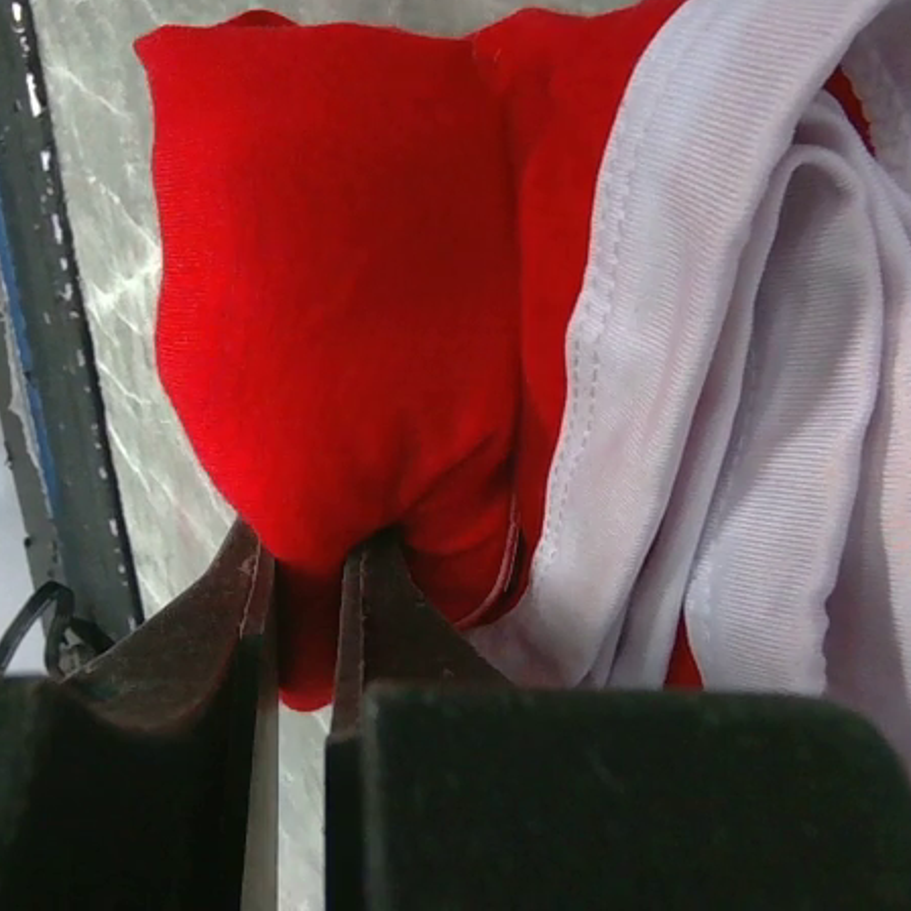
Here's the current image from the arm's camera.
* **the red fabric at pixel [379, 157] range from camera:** 97 mm
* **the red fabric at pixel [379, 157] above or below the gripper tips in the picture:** above
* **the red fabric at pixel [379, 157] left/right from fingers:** right 8 mm
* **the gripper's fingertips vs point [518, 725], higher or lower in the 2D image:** higher
